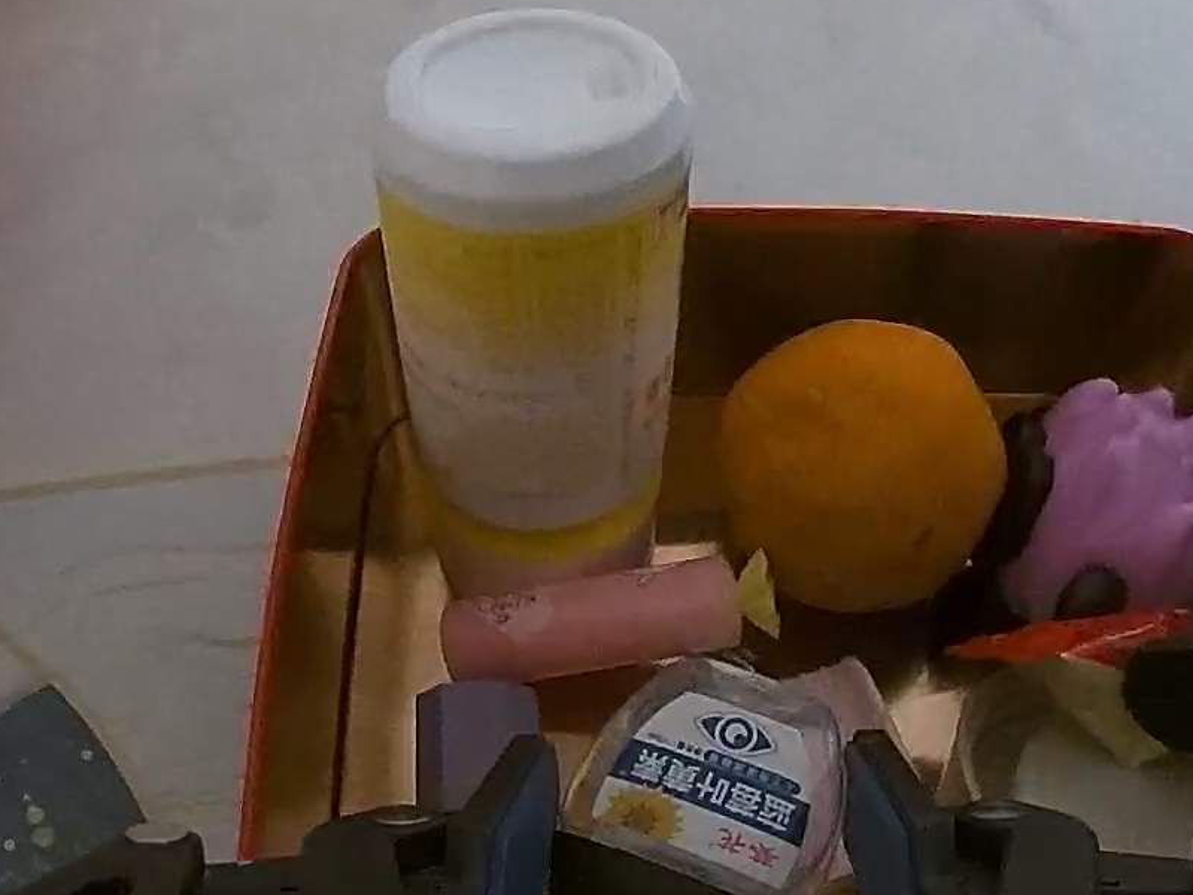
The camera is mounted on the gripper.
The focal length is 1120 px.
**Question:** If the orange ball were pushed toward the left edge of the photo, would it get horizontally farther from the purple toy?
**Answer:** yes

**Question:** If I push the purple toy from its left side, will it move toward the centre or away from the centre of the photo?
**Answer:** away from the centre

**Question:** A scan reads the image's pixels row by row starting from the top. Which does it reach first, the white cap seen at 515,117 or the purple toy?
**Answer:** the white cap

**Question:** Does moving the white cap seen at 515,117 a short way to the right in the image take it farther from the orange ball?
**Answer:** no

